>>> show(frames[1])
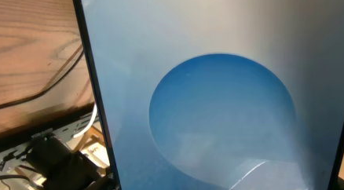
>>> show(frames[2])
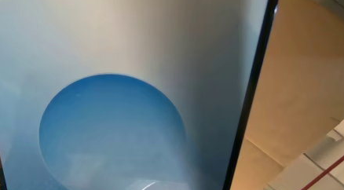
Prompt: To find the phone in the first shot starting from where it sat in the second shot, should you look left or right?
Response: right

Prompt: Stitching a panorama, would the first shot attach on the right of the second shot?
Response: no

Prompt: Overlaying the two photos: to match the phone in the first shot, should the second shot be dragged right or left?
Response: right

